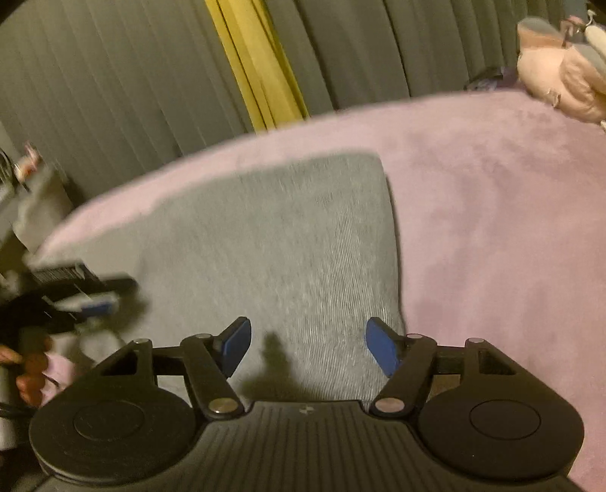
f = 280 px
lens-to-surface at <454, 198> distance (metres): 0.23
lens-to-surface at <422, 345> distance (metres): 0.09
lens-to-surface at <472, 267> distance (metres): 0.18
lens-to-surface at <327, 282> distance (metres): 0.20
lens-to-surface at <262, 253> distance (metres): 0.24
